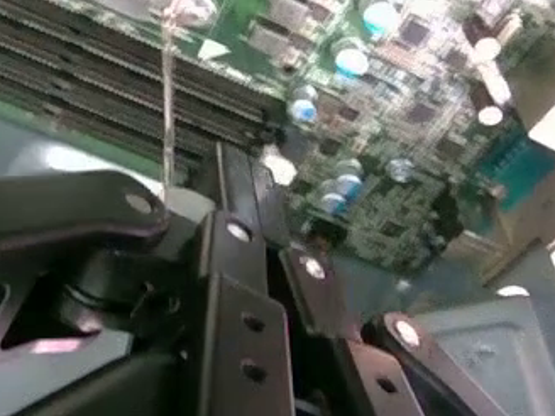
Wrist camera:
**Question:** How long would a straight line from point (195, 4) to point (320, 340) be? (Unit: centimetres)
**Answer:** 12.0 centimetres

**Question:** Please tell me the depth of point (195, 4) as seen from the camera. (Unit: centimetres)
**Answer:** 19.2 centimetres

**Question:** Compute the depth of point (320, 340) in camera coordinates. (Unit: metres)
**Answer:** 0.106 metres

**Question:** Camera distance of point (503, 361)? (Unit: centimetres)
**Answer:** 18.4 centimetres

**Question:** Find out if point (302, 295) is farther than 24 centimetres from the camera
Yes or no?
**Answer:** No

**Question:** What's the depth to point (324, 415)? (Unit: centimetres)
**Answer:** 9.6 centimetres

